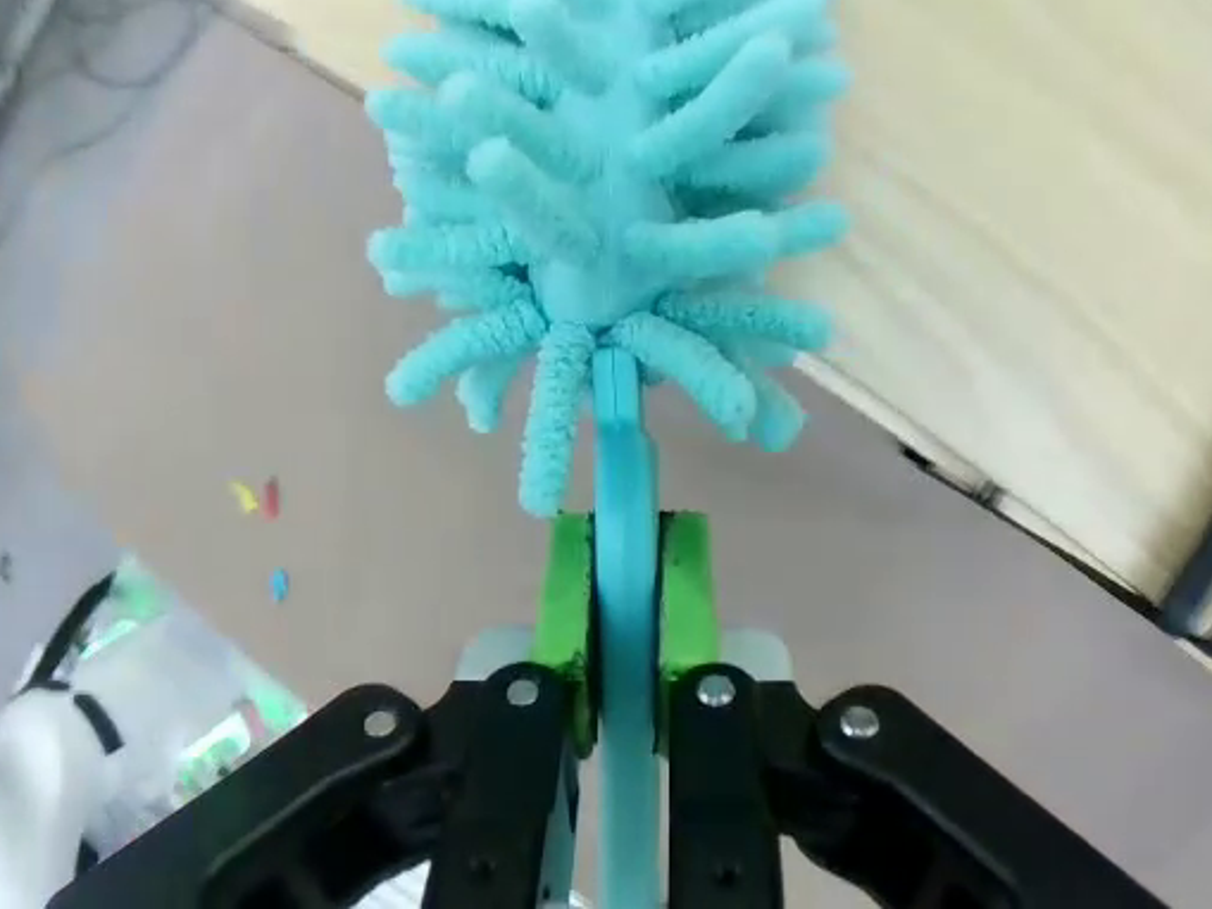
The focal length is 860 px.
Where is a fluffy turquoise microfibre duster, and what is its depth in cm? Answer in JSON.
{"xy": [606, 151], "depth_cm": 11.5}
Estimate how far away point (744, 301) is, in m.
0.120
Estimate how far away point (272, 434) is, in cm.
58.2
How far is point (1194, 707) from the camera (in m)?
0.472
